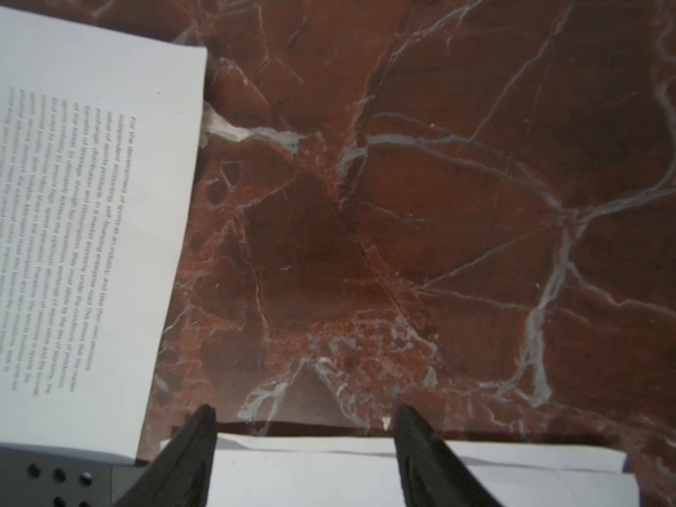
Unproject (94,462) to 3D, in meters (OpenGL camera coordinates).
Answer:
(-0.128, -0.103, -0.134)

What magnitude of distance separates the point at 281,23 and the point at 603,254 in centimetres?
17.7

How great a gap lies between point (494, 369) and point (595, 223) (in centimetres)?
7.5

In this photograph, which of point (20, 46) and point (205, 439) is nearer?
point (205, 439)

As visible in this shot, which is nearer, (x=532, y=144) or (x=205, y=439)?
(x=205, y=439)

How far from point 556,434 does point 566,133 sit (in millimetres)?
127

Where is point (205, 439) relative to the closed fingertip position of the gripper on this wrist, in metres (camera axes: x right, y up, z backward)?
(-0.025, 0.000, 0.014)

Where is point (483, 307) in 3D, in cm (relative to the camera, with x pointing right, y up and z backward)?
(6.6, -2.4, -14.2)

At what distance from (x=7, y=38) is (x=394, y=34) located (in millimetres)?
197

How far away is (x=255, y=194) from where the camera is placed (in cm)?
13.6

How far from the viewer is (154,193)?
13.4cm

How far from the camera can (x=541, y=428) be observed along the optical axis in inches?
5.68

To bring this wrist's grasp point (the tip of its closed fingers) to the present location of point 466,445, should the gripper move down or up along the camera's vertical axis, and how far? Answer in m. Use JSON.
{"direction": "down", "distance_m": 0.033}

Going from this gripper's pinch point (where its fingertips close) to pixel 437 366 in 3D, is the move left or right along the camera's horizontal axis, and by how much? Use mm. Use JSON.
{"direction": "right", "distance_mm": 59}

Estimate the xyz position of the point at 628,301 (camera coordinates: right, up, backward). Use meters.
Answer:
(0.127, -0.020, -0.144)

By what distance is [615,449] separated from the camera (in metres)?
0.146

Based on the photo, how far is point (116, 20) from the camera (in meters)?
0.131

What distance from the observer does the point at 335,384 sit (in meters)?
0.140

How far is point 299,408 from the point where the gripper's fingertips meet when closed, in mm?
51

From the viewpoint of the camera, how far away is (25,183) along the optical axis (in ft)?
0.428

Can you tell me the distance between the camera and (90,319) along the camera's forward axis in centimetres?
13.4

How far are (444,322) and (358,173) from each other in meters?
0.077

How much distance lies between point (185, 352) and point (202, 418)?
6.7 centimetres

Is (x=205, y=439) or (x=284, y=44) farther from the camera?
(x=284, y=44)

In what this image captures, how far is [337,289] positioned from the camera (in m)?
0.139
